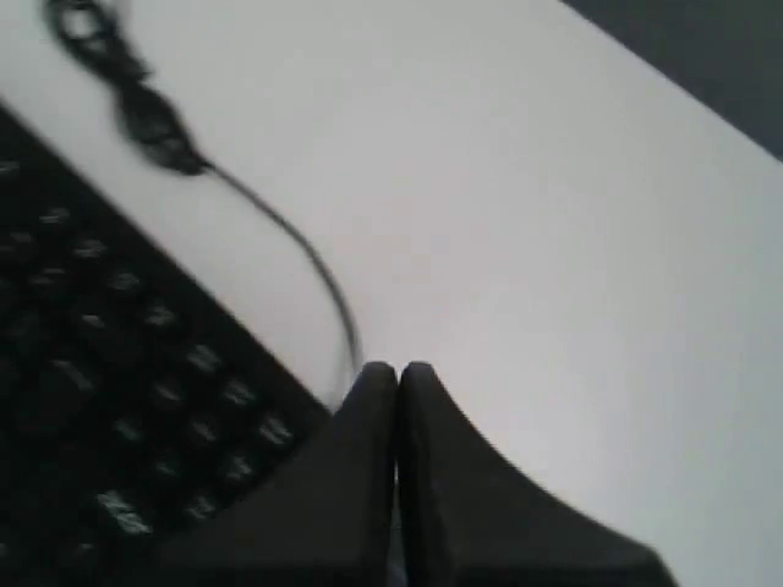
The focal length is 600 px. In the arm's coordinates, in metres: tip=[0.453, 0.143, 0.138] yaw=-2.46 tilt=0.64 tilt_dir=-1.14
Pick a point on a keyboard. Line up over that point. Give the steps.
Keyboard: pixel (148, 412)
Spot straight below the gripper: (330, 431)
Gap right in the picture ≈ -0.069 m
Gap up in the picture ≈ 0.007 m
Picture right, in the arm's axes = (cos(yaw), sin(yaw)) = (cos(-2.46), sin(-2.46)) = (-0.777, -0.630)
Picture up, in the arm's axes = (-sin(yaw), cos(yaw)) = (0.630, -0.777)
Move = gap right · picture right + gap up · picture up = -0.069 · (-0.777, -0.630) + 0.007 · (0.630, -0.777) = (0.058, 0.038) m
New position = tip + move = (0.453, 0.143) + (0.058, 0.038) = (0.511, 0.181) m
Length of the move = √(0.058² + 0.038²) = 0.069 m
Lined up before the move (within 0.02 m)? 0.069 ≥ 0.02, so no
